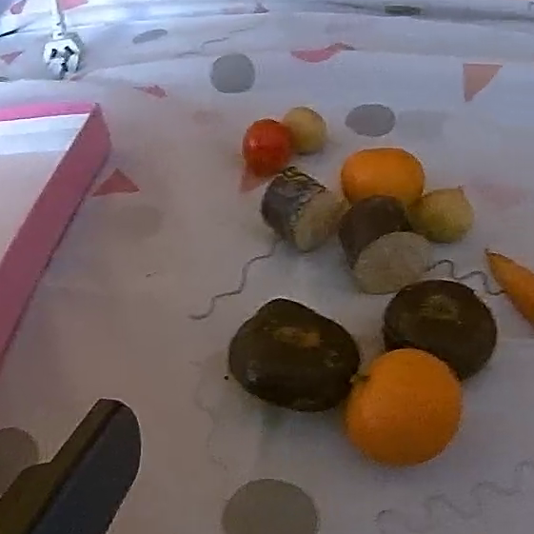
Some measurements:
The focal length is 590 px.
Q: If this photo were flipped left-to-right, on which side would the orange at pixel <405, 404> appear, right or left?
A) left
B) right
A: A
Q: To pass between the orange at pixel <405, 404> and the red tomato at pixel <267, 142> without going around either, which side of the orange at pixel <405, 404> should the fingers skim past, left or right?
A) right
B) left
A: B
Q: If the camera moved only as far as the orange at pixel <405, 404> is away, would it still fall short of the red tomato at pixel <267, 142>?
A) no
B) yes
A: B
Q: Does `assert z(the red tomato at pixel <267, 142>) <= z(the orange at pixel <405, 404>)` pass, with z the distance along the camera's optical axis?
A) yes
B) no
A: B
